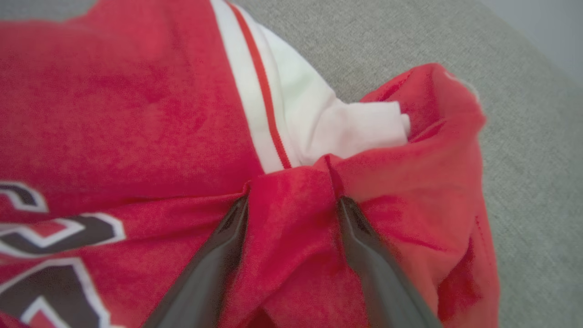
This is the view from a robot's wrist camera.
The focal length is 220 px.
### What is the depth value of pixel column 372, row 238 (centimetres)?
The camera is 8.5 centimetres from pixel column 372, row 238.

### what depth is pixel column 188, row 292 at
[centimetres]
Around 6.2 centimetres.

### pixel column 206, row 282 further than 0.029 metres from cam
Yes.

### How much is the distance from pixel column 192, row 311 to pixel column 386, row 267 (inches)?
Around 2.3 inches.

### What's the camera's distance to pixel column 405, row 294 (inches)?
Estimated at 2.5 inches.

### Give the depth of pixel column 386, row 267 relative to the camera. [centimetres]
I'd estimate 7.2 centimetres.

